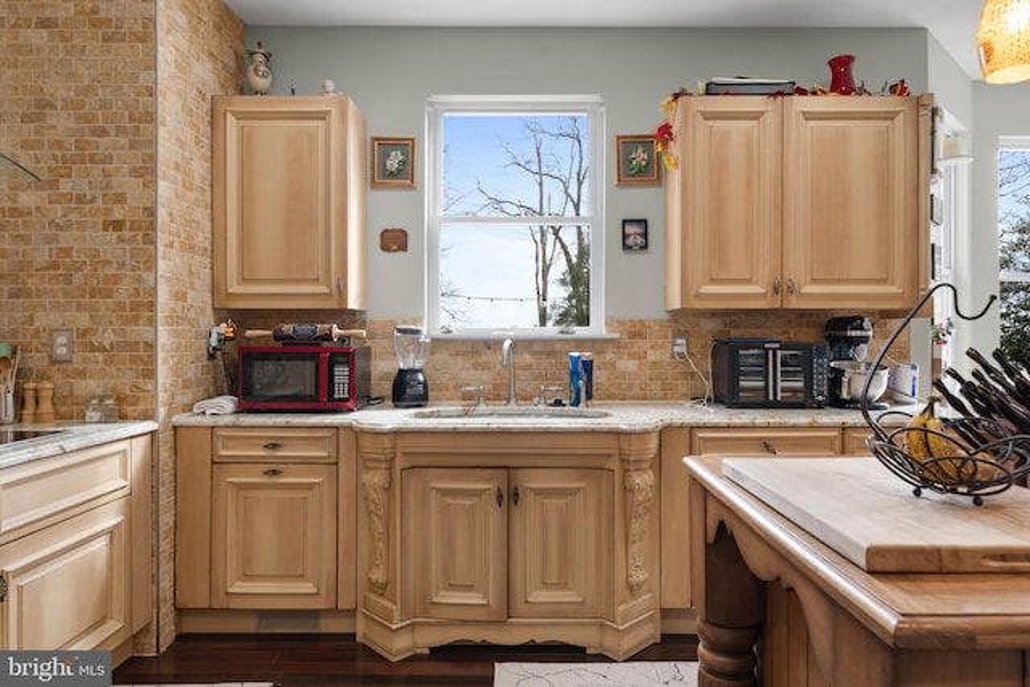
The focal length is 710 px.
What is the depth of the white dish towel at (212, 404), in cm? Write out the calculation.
Edge pixels: (192, 406), (237, 404)
Real size ~ 19.1 cm
Apparent size = sqrt((237 - 192)**2 + (406 - 404)**2) = 45 px
Distance from the camera = focal length * real size / apparent size = 710 * 19.1 / 45 = 301.4 cm
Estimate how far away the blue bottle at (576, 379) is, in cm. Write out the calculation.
Edge pixels: (575, 351), (576, 407)
Real size ~ 26.8 cm
Apparent size = sqrt((576 - 575)**2 + (407 - 351)**2) = 56 px
Distance from the camera = focal length * real size / apparent size = 710 * 26.8 / 56 = 339.8 cm
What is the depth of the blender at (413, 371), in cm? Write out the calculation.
Edge pixels: (411, 325), (410, 408)
Real size ~ 39.3 cm
Apparent size = sqrt((411 - 410)**2 + (408 - 325)**2) = 83 px
Distance from the camera = focal length * real size / apparent size = 710 * 39.3 / 83 = 336.2 cm
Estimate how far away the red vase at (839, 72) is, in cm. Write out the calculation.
Edge pixels: (841, 54), (841, 94)
Real size ~ 19.1 cm
Apparent size = 94 - 54 = 40 px
Distance from the camera = focal length * real size / apparent size = 710 * 19.1 / 40 = 339.0 cm
